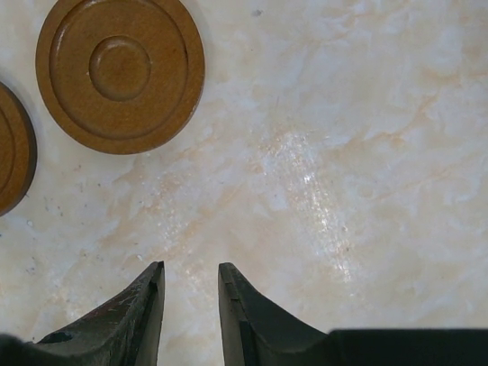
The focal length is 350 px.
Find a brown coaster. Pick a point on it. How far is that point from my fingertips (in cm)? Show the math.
Where the fingertips would meet: pixel (190, 267), depth ≈ 14.9 cm
Brown coaster: pixel (121, 62), depth ≈ 22.6 cm
Forward = object depth - fingertip depth = 22.6 - 14.9 = 7.7 cm
Right of the fingertips ≈ -4.7 cm
Down from the fingertips ≈ -12.1 cm
Straight-line distance = √(forward² + right² + down²) = √(7.7² + (-4.7)² + (-12.1)²) = 15.1 cm
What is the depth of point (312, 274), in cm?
24.8
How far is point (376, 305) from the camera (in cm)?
24.9
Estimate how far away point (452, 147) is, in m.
0.227
